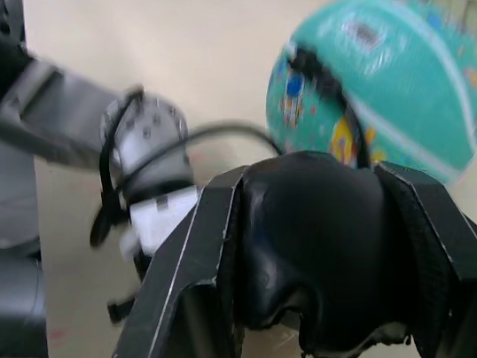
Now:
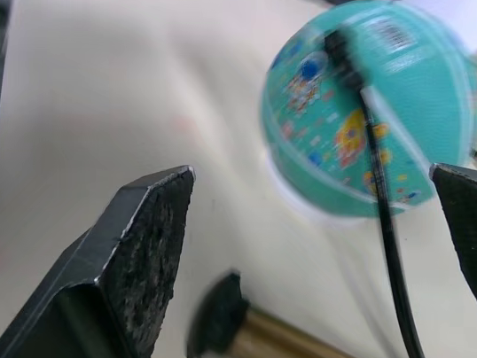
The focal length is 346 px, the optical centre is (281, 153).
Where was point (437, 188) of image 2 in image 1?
on the gripper
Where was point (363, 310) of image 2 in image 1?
hidden
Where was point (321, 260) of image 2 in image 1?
hidden
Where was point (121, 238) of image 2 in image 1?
on the gripper
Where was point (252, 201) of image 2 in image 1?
hidden
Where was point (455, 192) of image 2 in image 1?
on the gripper
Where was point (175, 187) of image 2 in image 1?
on the gripper
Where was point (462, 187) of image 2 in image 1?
on the gripper
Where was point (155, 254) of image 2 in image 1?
on the gripper
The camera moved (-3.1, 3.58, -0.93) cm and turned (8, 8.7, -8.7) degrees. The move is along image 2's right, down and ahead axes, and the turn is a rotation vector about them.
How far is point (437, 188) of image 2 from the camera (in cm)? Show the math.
Same point in image 1: it moves with the camera, so can't triangulate
Depth by eye ≈ 10.0 cm
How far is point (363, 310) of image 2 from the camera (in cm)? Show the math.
Same point in image 1: hidden, so can't triangulate
Depth by eye ≈ 24.1 cm
